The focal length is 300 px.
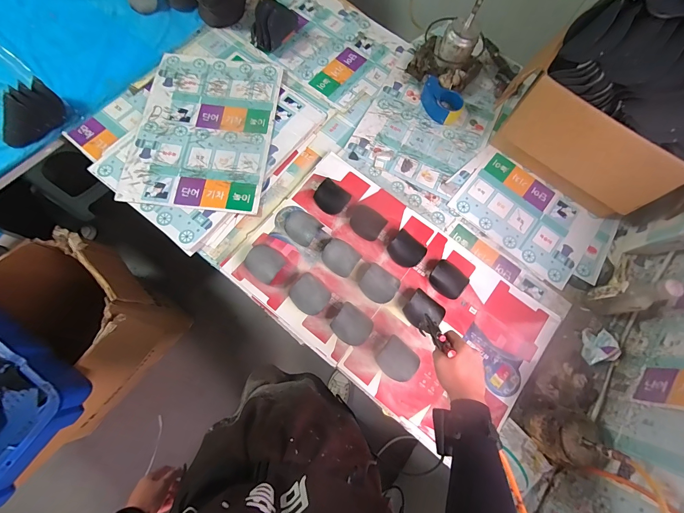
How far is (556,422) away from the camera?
0.645 meters

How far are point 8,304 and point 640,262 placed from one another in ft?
6.017

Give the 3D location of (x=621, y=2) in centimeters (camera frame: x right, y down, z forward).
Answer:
(61.4, -55.9, 65.6)

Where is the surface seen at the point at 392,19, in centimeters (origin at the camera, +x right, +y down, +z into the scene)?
(32.2, -152.6, 192.0)

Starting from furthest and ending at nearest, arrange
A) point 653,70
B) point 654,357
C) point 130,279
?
point 130,279, point 654,357, point 653,70

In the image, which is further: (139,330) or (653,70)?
(139,330)

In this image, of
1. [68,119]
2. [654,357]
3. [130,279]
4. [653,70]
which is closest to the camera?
[653,70]

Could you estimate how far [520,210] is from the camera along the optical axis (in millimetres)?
910

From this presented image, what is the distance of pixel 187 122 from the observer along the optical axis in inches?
36.34

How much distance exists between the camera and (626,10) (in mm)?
661

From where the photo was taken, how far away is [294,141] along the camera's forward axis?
919mm

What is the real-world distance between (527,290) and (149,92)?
129.3cm

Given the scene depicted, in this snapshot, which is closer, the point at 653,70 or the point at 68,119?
the point at 653,70

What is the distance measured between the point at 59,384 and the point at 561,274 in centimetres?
135.2

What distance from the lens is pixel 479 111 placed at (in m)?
1.027

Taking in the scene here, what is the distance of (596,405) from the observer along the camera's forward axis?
743mm

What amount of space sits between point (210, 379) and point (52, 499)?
0.817 m

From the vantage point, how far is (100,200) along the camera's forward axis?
5.318 ft

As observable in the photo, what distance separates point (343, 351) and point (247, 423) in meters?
0.311

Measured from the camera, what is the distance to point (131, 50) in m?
1.024

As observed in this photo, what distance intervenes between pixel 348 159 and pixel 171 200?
1.717 ft

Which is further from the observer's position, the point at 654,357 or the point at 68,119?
the point at 68,119

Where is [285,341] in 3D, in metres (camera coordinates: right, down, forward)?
(-0.307, 0.458, 1.619)
